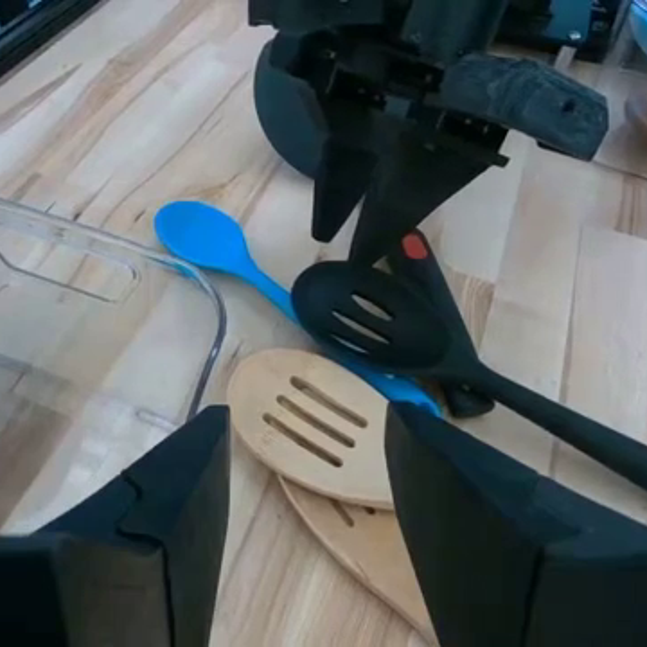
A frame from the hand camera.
Which has fewer pixel columns between it and the image's left edge: the blue spoon at [198, 232] or the wooden slotted turner at [306, 407]?
=> The blue spoon.
If the arm carries something sideways from the wooden slotted turner at [306, 407] to the blue spoon at [198, 232], which direction does it move across the picture, right or left?
=> Left.
